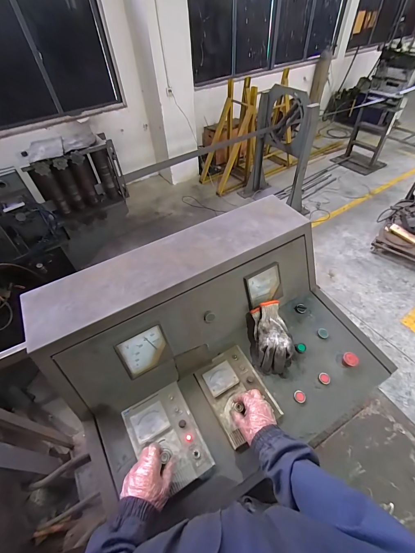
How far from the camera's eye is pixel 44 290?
58.2 centimetres

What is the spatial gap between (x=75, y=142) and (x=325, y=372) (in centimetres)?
266.7

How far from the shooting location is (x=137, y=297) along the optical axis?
0.575 meters

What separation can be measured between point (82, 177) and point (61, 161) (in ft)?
0.856

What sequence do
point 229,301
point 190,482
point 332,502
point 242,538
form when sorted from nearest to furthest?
point 242,538 → point 332,502 → point 190,482 → point 229,301

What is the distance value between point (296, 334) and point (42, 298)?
2.260ft

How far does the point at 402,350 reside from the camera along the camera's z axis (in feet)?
7.292

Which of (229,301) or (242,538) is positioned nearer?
(242,538)

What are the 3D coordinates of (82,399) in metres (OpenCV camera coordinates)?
(-0.290, 0.284, 0.585)

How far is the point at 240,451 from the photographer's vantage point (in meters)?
0.589

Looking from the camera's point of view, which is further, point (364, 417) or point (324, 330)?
point (364, 417)

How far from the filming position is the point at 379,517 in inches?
12.56

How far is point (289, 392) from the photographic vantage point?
0.686 m

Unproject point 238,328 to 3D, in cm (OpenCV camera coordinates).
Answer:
(9.3, 15.6, 75.6)

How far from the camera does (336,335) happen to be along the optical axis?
787 mm

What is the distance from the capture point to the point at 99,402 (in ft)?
1.990

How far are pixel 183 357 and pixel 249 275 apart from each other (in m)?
0.291

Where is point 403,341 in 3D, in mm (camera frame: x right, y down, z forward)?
(1771, 590, 2284)

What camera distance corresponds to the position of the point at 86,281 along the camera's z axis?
1.941 ft

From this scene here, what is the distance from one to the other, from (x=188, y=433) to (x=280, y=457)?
0.713ft

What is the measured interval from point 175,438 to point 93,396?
21.5 cm

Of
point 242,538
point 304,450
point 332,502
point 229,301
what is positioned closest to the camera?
point 242,538

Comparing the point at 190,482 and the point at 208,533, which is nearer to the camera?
the point at 208,533
